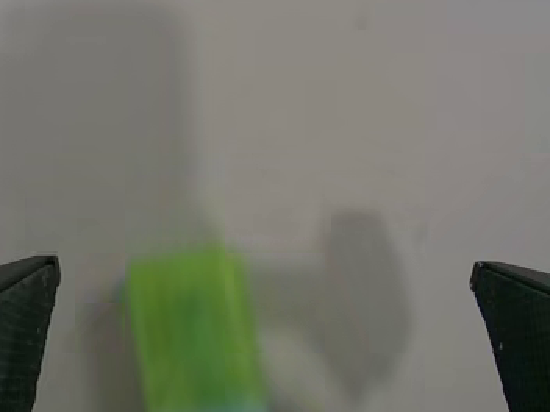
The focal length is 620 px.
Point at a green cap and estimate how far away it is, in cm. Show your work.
Pixel: (188, 297)
Opposite edges: (179, 254), (207, 407)
Size in pixels = √((207 - 179)² + (407 - 254)²) = 156 px
Real size ≈ 3.1 cm
Distance from the camera = focal length × real size / size in pixels = 620 × 3.1 / 156 = 12.3 cm
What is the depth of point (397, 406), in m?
0.129
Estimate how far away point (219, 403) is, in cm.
11.8
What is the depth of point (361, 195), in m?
0.141
